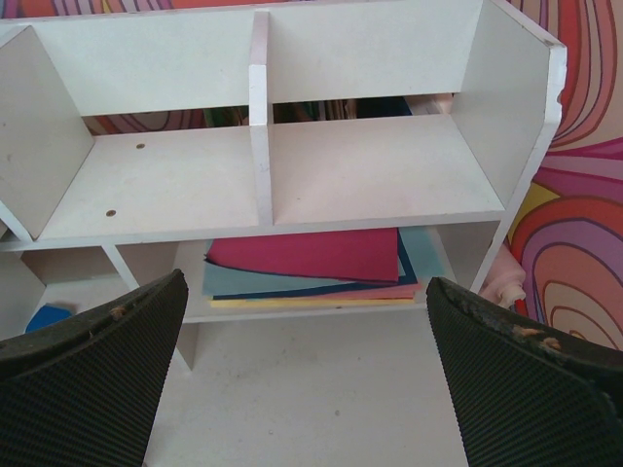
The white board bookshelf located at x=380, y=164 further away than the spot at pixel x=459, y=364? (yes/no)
yes
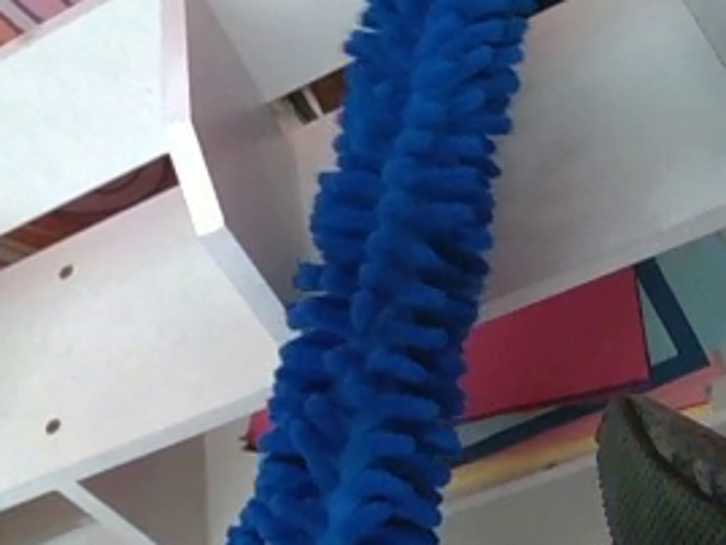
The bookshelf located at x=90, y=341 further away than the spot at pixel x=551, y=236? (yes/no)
yes
